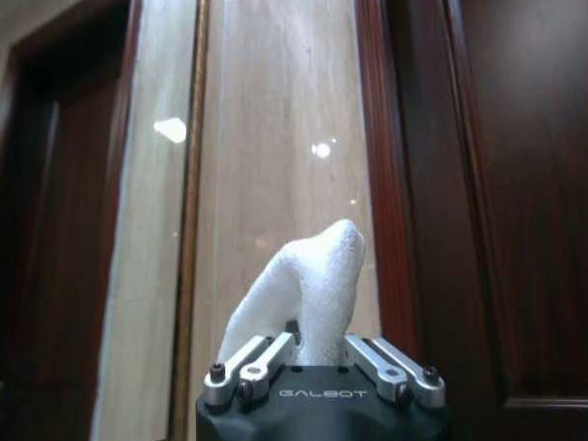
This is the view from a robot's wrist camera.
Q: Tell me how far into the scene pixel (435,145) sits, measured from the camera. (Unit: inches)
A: 29.1 in
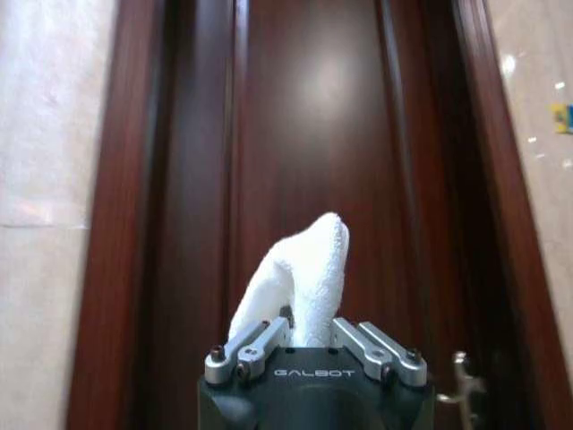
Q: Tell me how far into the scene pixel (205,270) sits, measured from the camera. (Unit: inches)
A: 23.0 in
